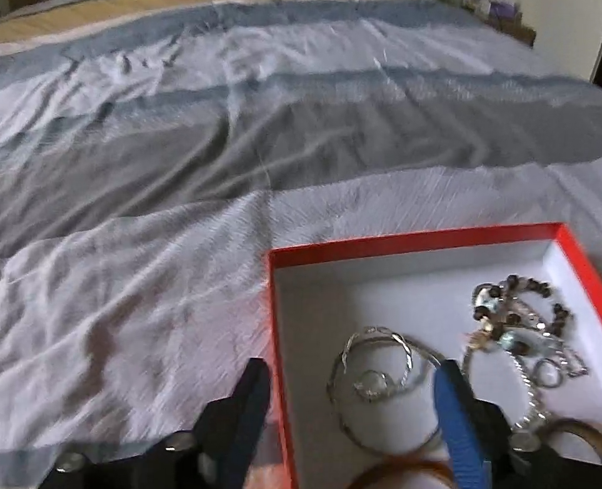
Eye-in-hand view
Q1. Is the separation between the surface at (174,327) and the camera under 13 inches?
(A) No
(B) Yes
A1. (B) Yes

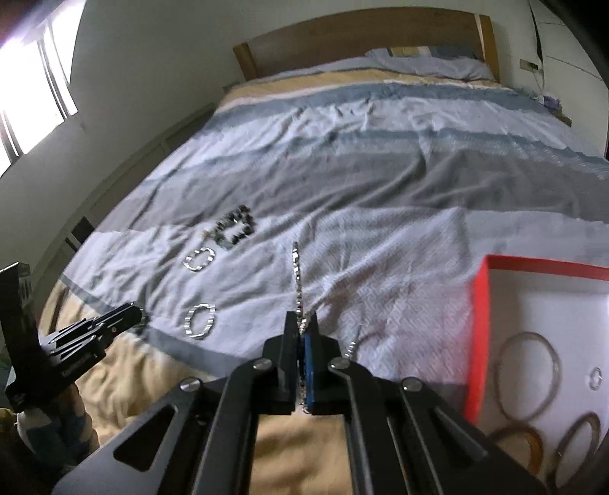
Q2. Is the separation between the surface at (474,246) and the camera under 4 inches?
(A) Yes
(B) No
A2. (B) No

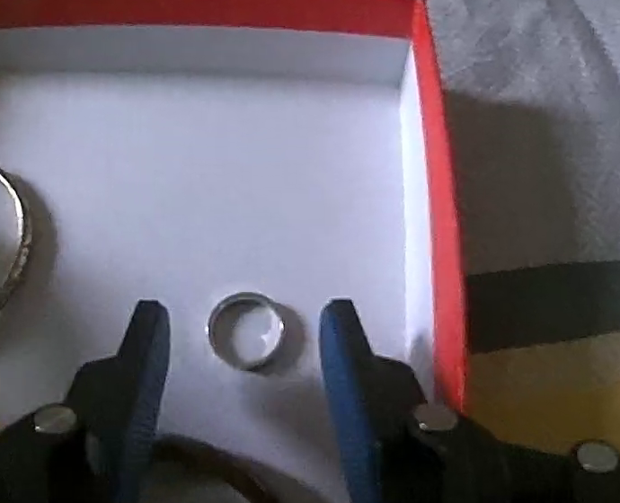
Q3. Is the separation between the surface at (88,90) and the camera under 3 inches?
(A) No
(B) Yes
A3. (A) No

